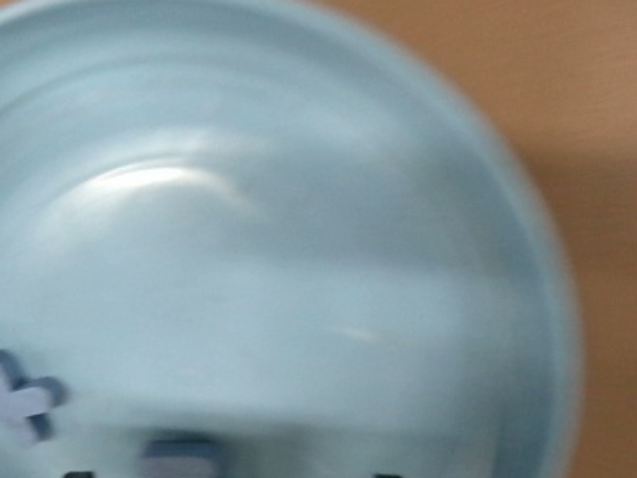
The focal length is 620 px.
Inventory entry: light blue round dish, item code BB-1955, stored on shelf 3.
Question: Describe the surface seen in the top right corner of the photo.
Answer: It is a plain brown surface that looks like a wooden tabletop.

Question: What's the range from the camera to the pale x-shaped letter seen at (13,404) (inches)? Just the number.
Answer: 6.6

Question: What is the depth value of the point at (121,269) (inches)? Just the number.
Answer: 6.6

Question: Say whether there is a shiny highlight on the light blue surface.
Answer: Yes, there is.

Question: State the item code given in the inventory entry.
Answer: The item code is BB-1955.

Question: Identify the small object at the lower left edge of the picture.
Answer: It is a pale bluish-purple piece shaped like an X or a cross, partly cut off by the edge.

